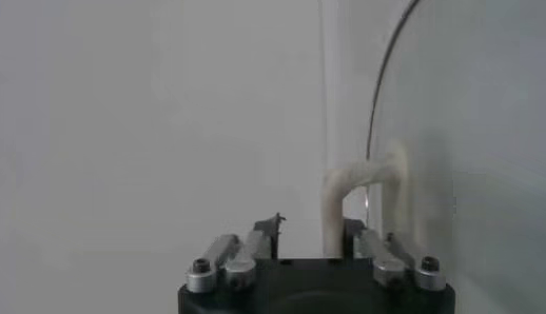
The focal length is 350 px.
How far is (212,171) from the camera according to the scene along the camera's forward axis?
0.571m

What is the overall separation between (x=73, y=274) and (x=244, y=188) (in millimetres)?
299

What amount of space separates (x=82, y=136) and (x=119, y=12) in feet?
0.670

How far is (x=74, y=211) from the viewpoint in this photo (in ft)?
1.827

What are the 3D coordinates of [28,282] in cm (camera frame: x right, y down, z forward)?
(-37.9, 19.6, 55.6)

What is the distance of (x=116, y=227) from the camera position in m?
0.562

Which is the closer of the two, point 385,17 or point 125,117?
point 385,17

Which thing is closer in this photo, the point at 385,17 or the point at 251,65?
the point at 385,17

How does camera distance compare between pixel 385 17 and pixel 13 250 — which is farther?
pixel 13 250

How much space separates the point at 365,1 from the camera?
338 mm

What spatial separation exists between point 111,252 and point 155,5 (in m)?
0.398

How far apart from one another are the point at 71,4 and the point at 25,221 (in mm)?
345

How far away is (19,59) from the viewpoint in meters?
0.544

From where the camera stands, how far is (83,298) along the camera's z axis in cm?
56.3

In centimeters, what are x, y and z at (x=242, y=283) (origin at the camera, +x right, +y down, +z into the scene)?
(-1.3, 5.5, 15.3)

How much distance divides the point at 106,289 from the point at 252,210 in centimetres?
26.1

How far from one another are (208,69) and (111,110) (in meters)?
0.166

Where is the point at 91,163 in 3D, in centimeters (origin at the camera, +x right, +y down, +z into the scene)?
(-28.5, 1.1, 55.6)

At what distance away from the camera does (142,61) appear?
55.6 cm

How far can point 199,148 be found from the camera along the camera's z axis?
568 millimetres

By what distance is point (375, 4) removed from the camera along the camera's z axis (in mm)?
307
